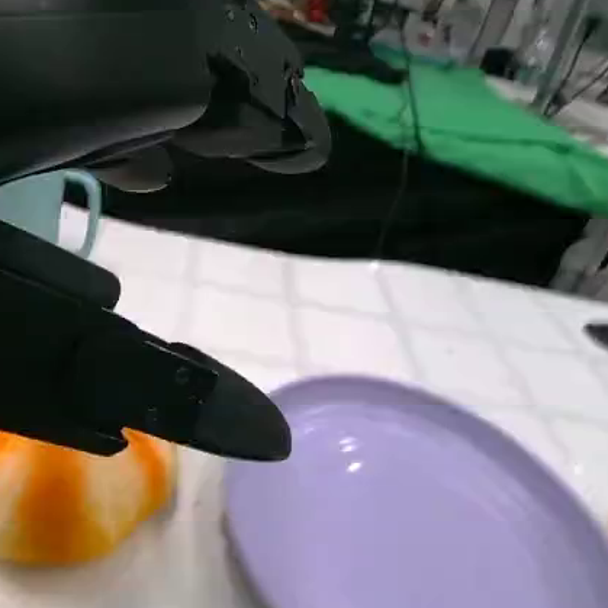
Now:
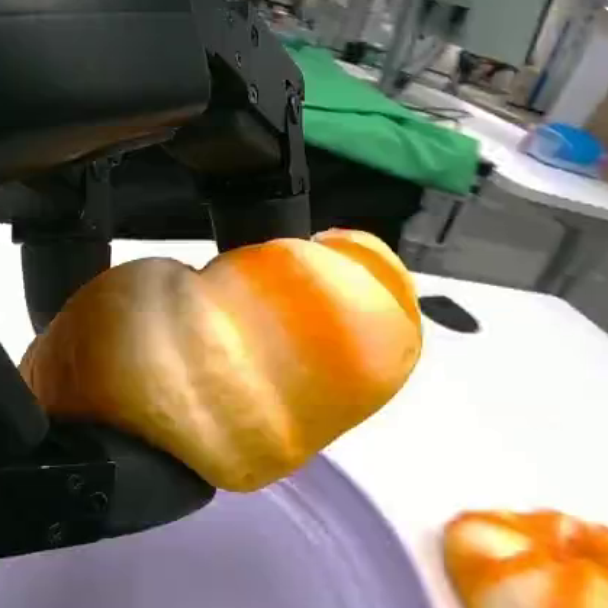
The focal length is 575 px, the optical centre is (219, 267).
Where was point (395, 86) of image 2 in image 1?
[551, 104]
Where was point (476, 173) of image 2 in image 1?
out of view
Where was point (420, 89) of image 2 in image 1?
[580, 107]
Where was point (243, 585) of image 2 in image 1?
[460, 534]
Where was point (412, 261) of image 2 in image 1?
[569, 287]
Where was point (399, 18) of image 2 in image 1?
[561, 37]
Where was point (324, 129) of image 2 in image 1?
[488, 160]
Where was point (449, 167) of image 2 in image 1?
out of view
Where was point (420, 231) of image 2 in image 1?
[581, 258]
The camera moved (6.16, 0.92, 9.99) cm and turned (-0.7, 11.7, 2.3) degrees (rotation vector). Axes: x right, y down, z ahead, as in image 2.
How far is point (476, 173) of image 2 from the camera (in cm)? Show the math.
Same point in image 1: out of view, so can't triangulate
Estimated depth ≈ 78.2 cm
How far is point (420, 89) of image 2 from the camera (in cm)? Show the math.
Same point in image 1: (580, 107)
Lens distortion: small
Corrected for the turn = (580, 107) rotated by (0.7, -11.7, -2.3) degrees = (428, 104)
Parallax in y = 104 − 89 = 15 px
Pixels from centre = 104 − 267 = -163 px
Depth = (focal length × move down − pixels from centre × move ahead) ÷ parallax = (575 × 0.92 − (-163) × 9.99) ÷ 15 = (529 − (-1628.37)) ÷ 15 = 2157.37 ÷ 15 = 143.8 cm
